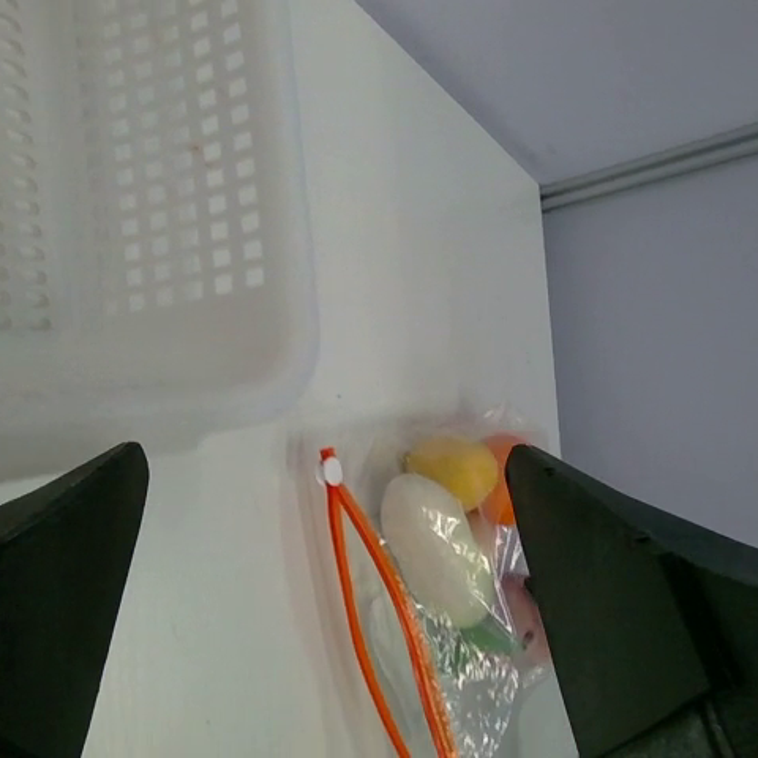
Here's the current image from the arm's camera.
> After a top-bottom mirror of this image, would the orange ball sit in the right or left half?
right
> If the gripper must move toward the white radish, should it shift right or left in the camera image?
right
